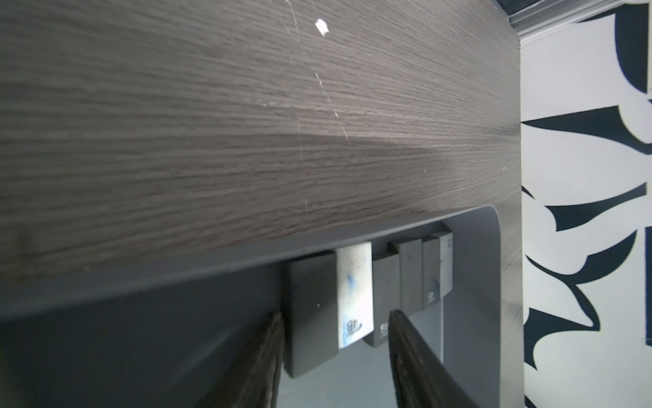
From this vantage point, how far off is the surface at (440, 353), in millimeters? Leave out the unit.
196
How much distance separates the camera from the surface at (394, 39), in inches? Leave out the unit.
5.9
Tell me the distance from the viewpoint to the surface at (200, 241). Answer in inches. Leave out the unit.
3.1
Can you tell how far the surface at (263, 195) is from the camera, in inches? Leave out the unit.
3.7
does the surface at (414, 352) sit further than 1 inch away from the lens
yes
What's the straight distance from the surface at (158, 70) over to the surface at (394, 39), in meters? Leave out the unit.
0.137
